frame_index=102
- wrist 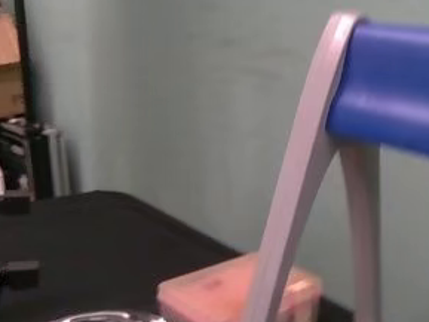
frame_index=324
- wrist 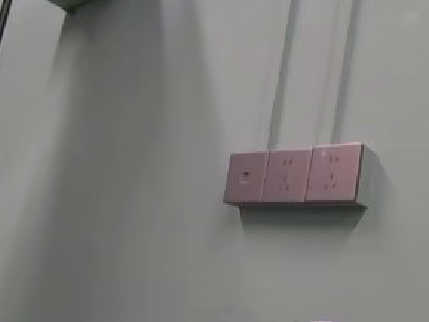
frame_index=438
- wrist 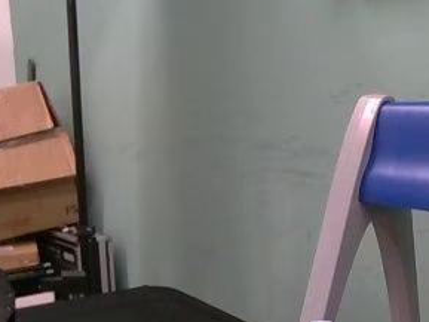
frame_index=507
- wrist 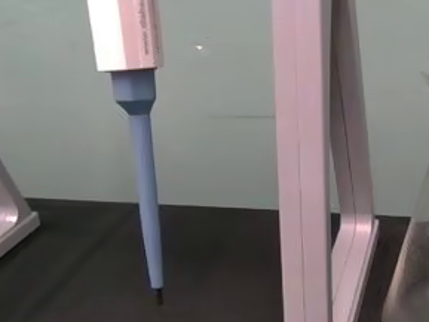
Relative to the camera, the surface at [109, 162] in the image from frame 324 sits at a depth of 135.6 centimeters.
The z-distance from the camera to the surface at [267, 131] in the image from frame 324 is 102.5 centimeters.
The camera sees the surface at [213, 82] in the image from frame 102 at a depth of 115.9 centimeters.
